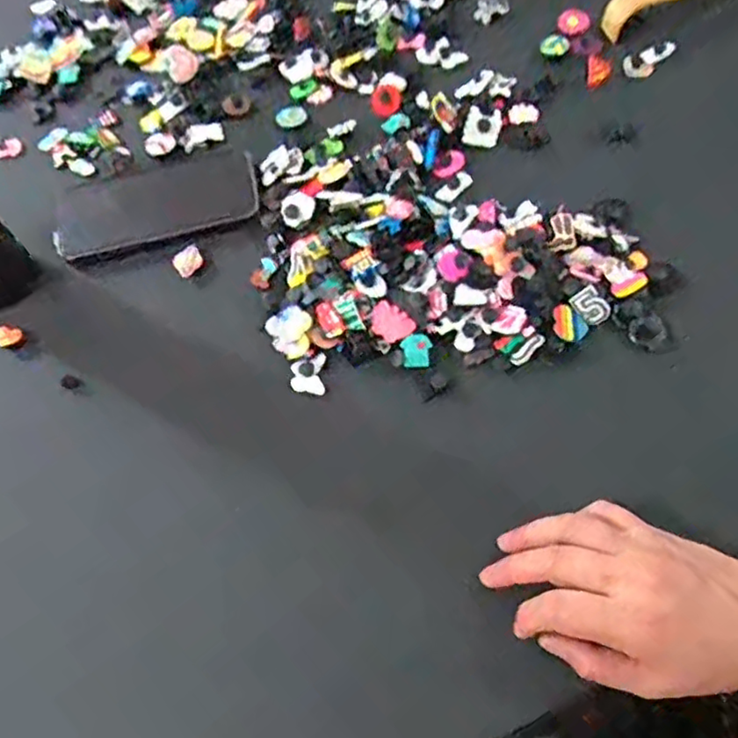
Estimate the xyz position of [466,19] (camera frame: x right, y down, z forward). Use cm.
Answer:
(9.6, -32.2, 64.3)

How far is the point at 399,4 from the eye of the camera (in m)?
0.65

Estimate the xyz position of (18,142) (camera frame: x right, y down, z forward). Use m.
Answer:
(-0.310, -0.197, 0.642)

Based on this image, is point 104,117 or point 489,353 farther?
point 104,117

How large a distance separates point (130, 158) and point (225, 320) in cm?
20.8

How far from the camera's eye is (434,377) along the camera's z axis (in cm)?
44.2

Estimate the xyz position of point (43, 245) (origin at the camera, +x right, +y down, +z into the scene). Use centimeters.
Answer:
(-25.7, -9.4, 55.9)

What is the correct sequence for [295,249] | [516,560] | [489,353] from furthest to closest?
[295,249] → [489,353] → [516,560]

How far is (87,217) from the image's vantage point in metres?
0.56

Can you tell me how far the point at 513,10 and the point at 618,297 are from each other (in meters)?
0.35

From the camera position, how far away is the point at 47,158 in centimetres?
62.4

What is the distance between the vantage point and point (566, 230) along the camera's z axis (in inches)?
18.76

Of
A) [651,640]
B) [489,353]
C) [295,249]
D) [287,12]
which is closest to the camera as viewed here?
[651,640]

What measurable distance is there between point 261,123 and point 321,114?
0.173 ft

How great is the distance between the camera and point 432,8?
2.133 ft

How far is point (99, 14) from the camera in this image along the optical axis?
0.73 meters

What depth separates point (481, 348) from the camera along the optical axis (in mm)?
443

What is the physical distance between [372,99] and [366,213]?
14.9 centimetres

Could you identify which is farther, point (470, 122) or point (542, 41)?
point (542, 41)

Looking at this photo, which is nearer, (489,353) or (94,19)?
(489,353)

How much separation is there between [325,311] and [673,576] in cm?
28.1

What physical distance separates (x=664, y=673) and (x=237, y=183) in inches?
18.83

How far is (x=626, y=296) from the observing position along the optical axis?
0.44 meters
